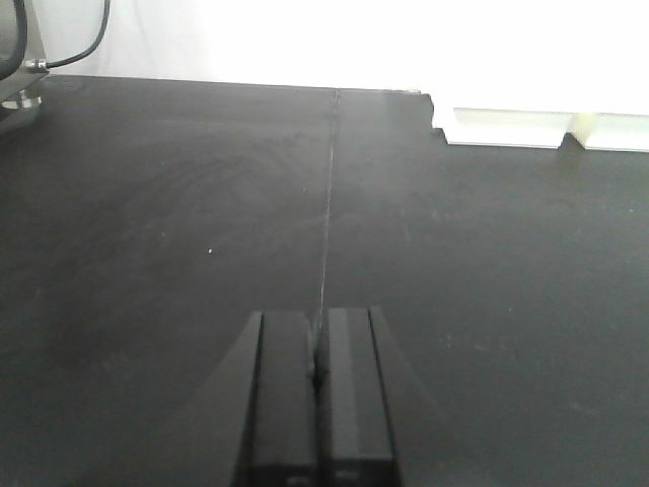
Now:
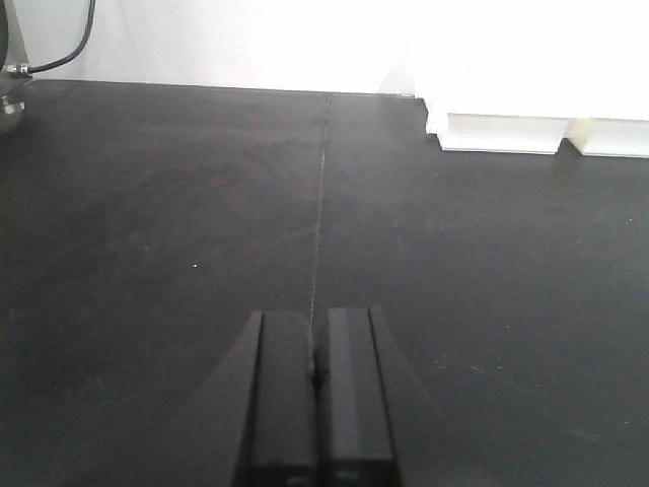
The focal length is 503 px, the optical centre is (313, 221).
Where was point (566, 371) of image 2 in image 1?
[565, 350]
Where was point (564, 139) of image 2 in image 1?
[567, 133]
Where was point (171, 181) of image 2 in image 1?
[186, 172]
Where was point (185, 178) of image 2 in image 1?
[198, 169]
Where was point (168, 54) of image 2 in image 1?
[181, 50]
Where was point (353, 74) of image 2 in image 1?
[361, 70]
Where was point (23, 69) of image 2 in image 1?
[41, 64]
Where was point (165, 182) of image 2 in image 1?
[180, 173]
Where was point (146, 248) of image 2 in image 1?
[163, 234]
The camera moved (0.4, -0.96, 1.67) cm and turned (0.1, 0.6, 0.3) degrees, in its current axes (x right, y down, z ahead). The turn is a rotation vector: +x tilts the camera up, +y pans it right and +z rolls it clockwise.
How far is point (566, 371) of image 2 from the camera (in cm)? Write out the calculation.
Same point in image 1: (565, 350)
Lens distortion: small
Without the rotation = (565, 350) rotated by (-0.1, -0.6, -0.3) degrees = (559, 349)
Disparity in y = 349 - 371 = -22 px
Pixels from centre = 349 - 221 = 128 px
Depth = (focal length × move down - pixels from centre × move ahead) / disparity = (503 × (-0.96) - 128 × 1.67) / (-22) = (-482.88 - 213.76) / (-22) = -696.64 / (-22) = 31.7 cm
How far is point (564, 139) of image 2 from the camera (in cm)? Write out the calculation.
Same point in image 1: (567, 133)
Lens distortion: small
Without the rotation = (567, 133) rotated by (-0.1, -0.6, -0.3) degrees = (560, 133)
Disparity in y = 133 - 139 = -6 px, too small to triangulate
Depth by eye ≈ 61.0 cm
